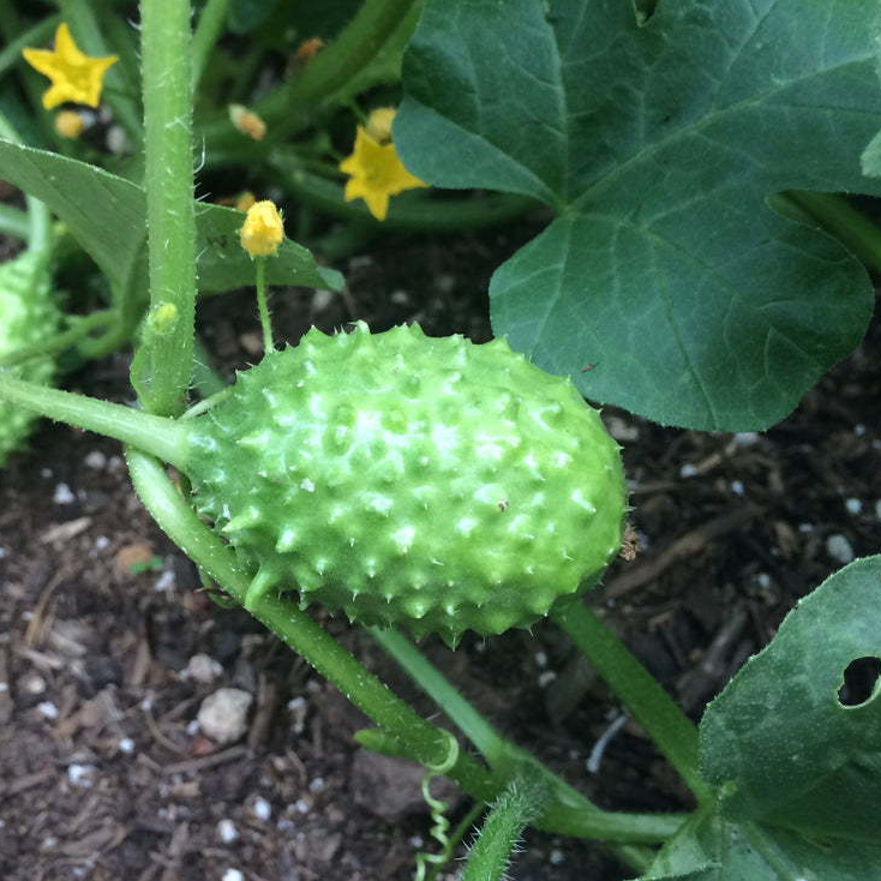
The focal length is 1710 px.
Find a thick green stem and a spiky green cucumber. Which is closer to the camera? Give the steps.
Thick green stem: pixel (301, 631), depth ≈ 23.9 cm
Spiky green cucumber: pixel (413, 479), depth ≈ 21.4 cm
Depths: 21.4 < 23.9
Closer: spiky green cucumber
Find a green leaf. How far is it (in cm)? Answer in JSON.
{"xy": [658, 163], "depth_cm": 25.8}
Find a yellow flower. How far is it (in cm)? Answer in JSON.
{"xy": [377, 167], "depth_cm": 28.9}
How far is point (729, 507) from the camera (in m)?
0.31
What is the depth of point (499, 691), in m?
0.30
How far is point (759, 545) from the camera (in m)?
0.30
